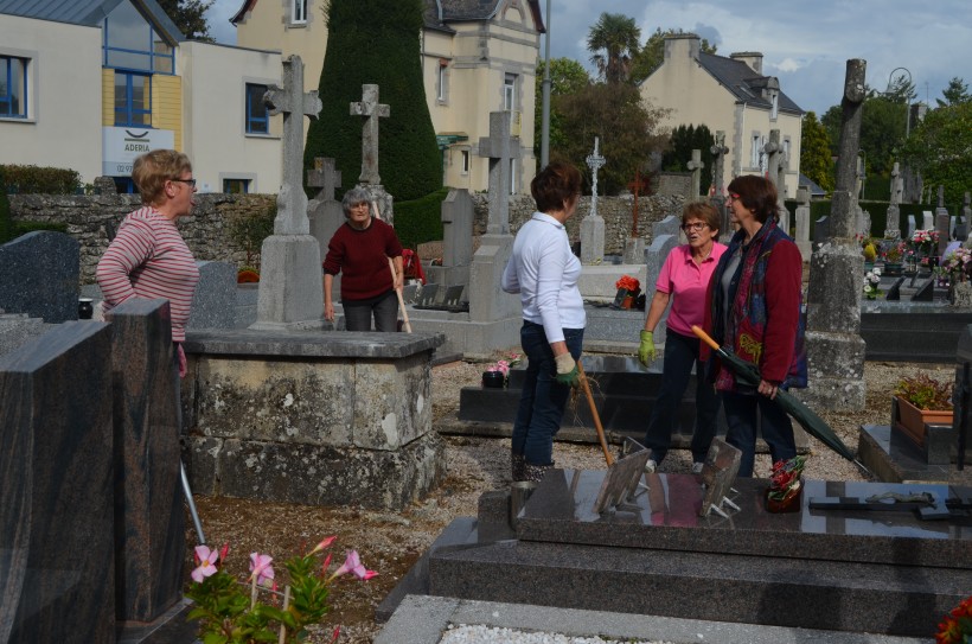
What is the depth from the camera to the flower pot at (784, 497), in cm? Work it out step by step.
Opposite edges: (765, 497), (801, 497)
True span across the view ≈ 14.8 cm
Span in the image = 801 - 765 = 36 px
Focal length ≈ 1170 px
Distance from the camera = focal length × true span / span in the image = 1170 × 14.8 / 36 = 481.0 cm
